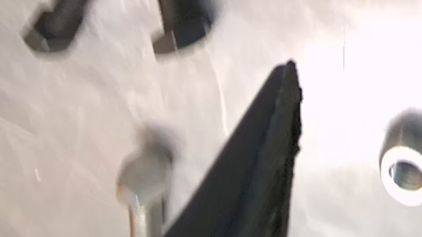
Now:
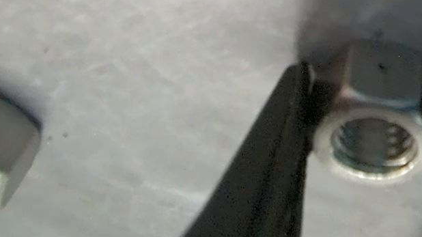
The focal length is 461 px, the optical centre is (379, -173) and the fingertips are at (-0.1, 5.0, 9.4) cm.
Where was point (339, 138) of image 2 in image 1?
[394, 171]
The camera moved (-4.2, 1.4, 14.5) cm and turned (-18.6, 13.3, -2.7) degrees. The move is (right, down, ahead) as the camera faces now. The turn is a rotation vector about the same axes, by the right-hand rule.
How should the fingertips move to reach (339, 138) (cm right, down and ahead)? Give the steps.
In image 1: (394, 171)
Lens distortion: small, but non-square pixels can throw off triangulation
Depth by eye ≈ 9.0 cm
Right of the camera ≈ -0.8 cm
Down from the camera ≈ 5.7 cm
Offset = (right, down, depth) - fingertips = (-0.8, 5.7, 9.0) - (-0.1, 5.0, 9.4) = (-0.7, 0.7, -0.4) cm
Between the fingers? yes
